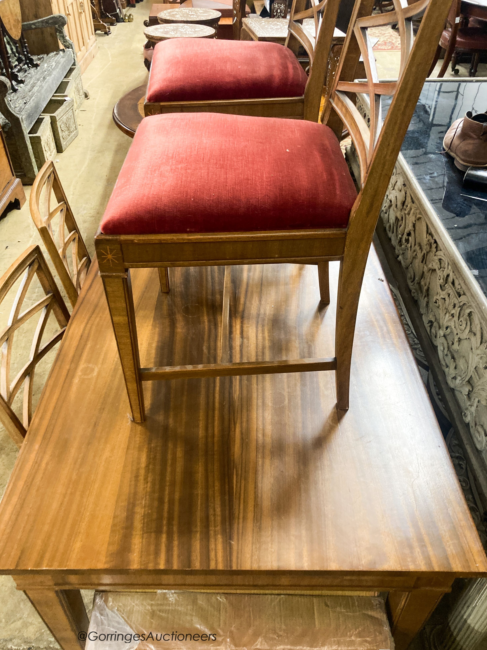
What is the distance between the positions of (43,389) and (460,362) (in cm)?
101

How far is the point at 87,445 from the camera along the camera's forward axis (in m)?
1.01

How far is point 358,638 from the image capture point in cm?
90

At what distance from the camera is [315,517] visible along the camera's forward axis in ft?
2.97

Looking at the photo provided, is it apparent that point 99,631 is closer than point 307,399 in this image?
Yes

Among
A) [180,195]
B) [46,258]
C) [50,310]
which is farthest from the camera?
[46,258]

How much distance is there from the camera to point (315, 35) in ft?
3.49

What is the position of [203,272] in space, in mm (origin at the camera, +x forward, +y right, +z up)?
(1471, -117, 156)

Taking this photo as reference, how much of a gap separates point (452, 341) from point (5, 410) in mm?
1013

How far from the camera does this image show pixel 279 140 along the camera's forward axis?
89cm

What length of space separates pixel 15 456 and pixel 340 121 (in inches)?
48.6

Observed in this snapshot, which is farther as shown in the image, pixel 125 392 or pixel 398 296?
pixel 398 296

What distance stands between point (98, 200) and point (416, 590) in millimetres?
2178

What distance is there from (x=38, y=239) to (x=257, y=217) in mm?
1730

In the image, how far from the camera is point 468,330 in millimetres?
1126

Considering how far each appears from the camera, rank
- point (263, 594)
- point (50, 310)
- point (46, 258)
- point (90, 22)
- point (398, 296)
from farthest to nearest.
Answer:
point (90, 22) > point (46, 258) > point (398, 296) > point (50, 310) > point (263, 594)

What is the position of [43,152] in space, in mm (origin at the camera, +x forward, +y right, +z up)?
(2562, -1036, 891)

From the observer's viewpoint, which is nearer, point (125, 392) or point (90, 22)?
point (125, 392)

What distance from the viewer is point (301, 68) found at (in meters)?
1.27

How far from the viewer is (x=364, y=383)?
1136mm

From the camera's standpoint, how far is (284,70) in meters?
1.23

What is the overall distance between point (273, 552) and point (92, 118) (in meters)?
3.16

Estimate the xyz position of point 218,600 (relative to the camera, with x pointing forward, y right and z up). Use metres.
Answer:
(0.95, -0.05, -0.53)
